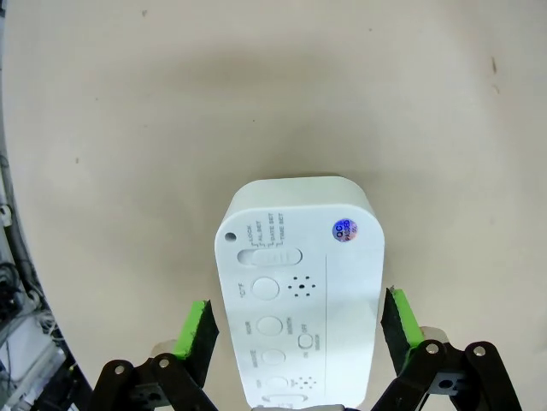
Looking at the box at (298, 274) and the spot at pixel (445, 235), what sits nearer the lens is the box at (298, 274).
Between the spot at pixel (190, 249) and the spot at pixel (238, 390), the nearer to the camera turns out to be the spot at pixel (190, 249).
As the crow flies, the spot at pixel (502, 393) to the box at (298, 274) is 9.1 cm.
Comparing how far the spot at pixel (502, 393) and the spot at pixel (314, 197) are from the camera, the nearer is the spot at pixel (502, 393).
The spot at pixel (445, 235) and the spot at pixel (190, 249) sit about 15.2 cm from each other.
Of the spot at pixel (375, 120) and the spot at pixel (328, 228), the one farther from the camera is the spot at pixel (375, 120).
